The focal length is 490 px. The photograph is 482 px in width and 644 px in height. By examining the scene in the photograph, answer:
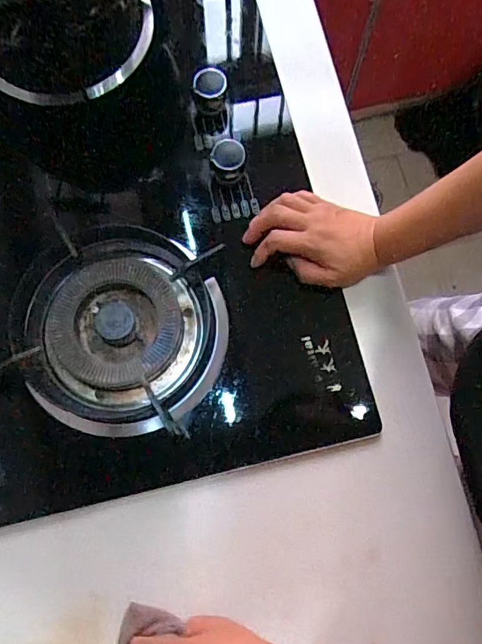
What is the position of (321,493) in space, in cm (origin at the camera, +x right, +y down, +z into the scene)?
(8.2, 17.7, 48.4)

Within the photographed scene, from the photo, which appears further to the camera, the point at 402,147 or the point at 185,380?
the point at 402,147

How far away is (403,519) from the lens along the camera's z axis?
0.476m

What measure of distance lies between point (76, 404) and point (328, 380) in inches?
10.44

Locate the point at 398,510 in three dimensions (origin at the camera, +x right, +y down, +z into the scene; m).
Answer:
(0.159, 0.192, 0.478)

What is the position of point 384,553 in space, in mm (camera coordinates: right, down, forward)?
(143, 233, 469)

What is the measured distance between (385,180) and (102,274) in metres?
1.141

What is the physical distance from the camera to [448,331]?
2.149ft

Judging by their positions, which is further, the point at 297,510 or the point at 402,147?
the point at 402,147

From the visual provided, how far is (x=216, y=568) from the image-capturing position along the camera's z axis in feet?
1.524

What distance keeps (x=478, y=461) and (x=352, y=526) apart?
0.524 feet

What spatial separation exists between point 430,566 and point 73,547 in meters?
0.355

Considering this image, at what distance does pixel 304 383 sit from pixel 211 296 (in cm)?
13.7

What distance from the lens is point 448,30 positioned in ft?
4.083

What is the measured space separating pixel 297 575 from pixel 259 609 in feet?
0.160

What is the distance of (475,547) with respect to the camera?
1.510 ft

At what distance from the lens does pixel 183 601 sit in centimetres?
45.3

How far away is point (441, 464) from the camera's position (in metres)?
0.483

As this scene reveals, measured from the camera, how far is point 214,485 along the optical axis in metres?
0.483

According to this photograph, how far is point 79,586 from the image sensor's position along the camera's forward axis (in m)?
0.460

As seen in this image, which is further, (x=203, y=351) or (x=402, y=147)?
(x=402, y=147)
